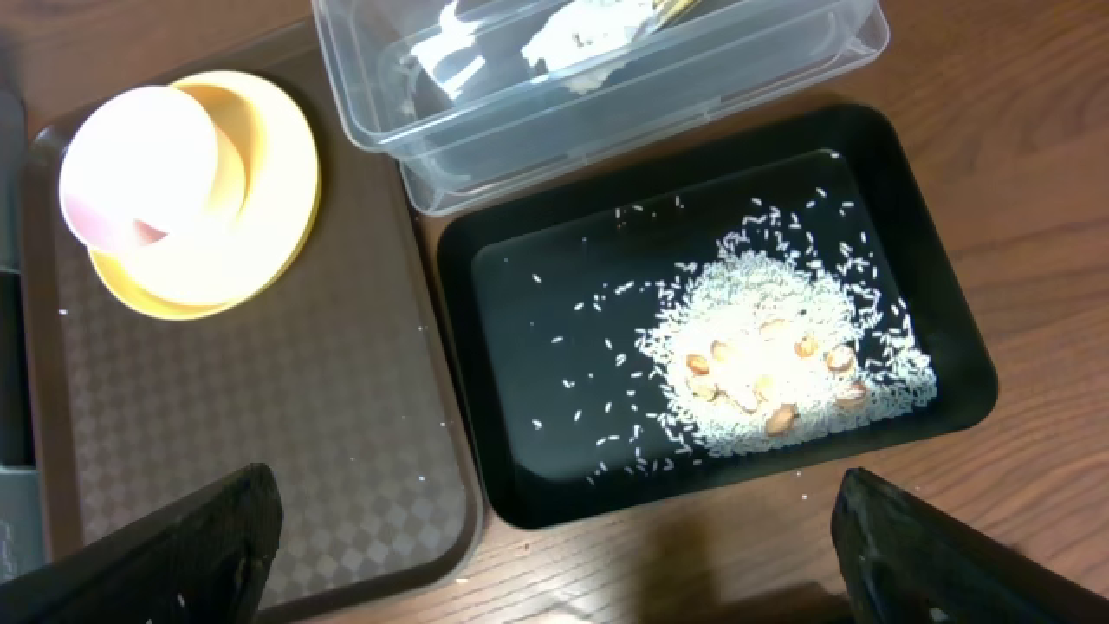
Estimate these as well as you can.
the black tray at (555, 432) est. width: 0.20 metres
